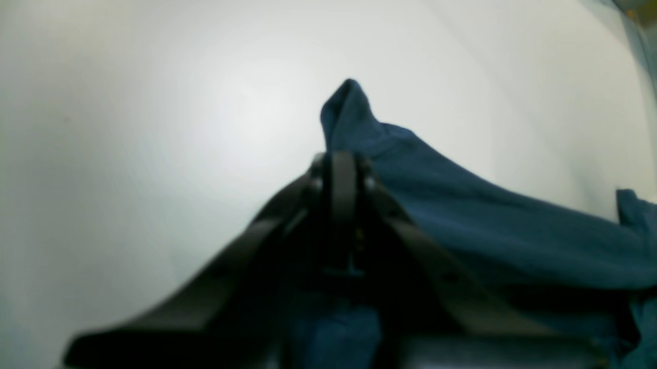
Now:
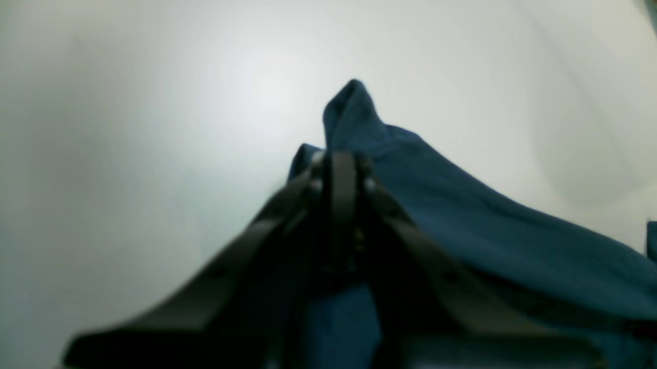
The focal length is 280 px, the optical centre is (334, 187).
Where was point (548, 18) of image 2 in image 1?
[507, 68]
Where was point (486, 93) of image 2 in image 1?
[451, 142]
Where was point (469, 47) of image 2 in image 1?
[434, 101]
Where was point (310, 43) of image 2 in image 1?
[284, 107]
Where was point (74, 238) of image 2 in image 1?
[56, 308]
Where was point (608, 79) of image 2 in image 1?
[567, 120]
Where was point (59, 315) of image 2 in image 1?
out of view
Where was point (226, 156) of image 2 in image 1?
[203, 219]
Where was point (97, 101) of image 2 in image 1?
[82, 175]
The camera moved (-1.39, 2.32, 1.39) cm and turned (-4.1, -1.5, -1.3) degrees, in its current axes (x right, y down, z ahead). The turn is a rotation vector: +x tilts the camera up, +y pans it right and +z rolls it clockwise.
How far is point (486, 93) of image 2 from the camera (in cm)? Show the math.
In image 1: (451, 142)
Lens distortion: small
With the camera's turn undone = (451, 142) rotated by (4.1, 1.5, 1.3) degrees = (463, 123)
Parallax in y = 123 − 93 = 30 px
Pixels from centre = 123 − 187 = -64 px
Depth = (focal length × move down − pixels from centre × move ahead) ÷ parallax = (280 × 2.32 − (-64) × 1.39) ÷ 30 = (649.6 − (-88.96)) ÷ 30 = 738.56 ÷ 30 = 24.6 cm
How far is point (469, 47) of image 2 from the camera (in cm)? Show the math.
In image 1: (434, 101)
Lens distortion: small
With the camera's turn undone = (434, 101) rotated by (4.1, 1.5, 1.3) degrees = (447, 80)
Parallax in y = 80 − 47 = 33 px
Pixels from centre = 80 − 187 = -107 px
Depth = (focal length × move down − pixels from centre × move ahead) ÷ parallax = (280 × 2.32 − (-107) × 1.39) ÷ 33 = (649.6 − (-148.73)) ÷ 33 = 798.33 ÷ 33 = 24.2 cm
